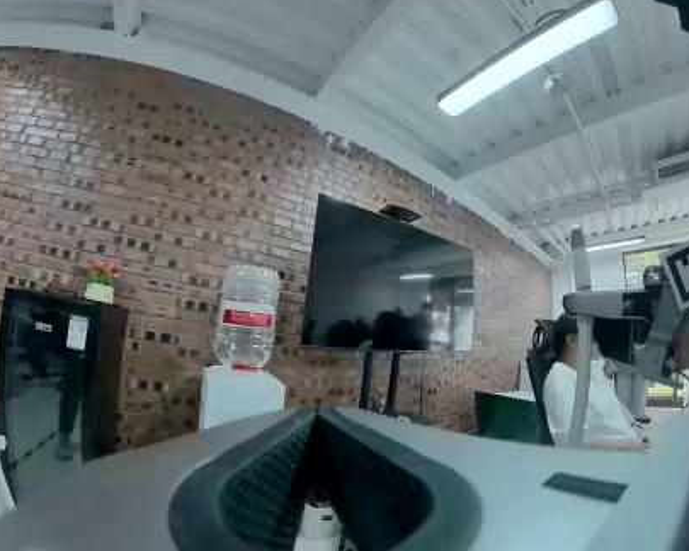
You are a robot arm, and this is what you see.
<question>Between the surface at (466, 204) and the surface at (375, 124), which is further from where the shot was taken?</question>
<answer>surface at (466, 204)</answer>
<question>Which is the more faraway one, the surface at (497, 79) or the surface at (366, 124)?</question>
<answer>surface at (366, 124)</answer>
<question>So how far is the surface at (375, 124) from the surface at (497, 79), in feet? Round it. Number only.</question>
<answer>4</answer>
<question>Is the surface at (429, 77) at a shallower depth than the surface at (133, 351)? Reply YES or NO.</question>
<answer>NO</answer>
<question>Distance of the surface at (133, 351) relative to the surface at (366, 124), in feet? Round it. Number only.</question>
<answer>9</answer>
